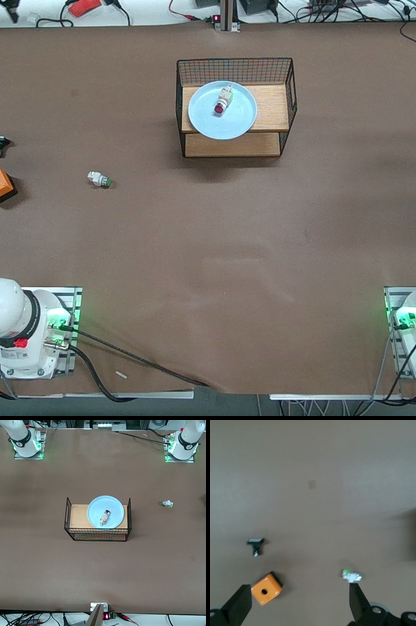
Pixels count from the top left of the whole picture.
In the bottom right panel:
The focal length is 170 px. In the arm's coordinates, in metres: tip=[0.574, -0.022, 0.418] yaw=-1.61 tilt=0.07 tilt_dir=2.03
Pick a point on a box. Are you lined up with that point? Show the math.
Box: pixel (266, 589)
Where the gripper would land: (316, 527)
Gap right in the picture ≈ -0.170 m
Gap up in the picture ≈ -0.198 m
Picture right, in the arm's axes = (cos(yaw), sin(yaw)) = (cos(-1.61), sin(-1.61)) = (-0.039, -0.999)
Picture up, in the arm's axes = (-sin(yaw), cos(yaw)) = (0.999, -0.039)
Move = gap right × picture right + gap up × picture up = -0.170 × (-0.039, -0.999) + (-0.198) × (0.999, -0.039) = (-0.191, 0.178) m
Target = tip + move = (0.574, -0.022) + (-0.191, 0.178) = (0.383, 0.156) m
Distance to move = √((-0.191)² + 0.178²) = 0.261 m
Lined up (within 0.02 m)? 0.261 ≥ 0.02, so no
